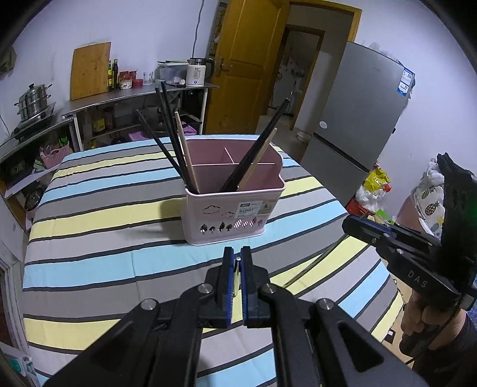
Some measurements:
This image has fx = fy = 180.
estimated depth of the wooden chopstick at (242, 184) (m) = 0.267
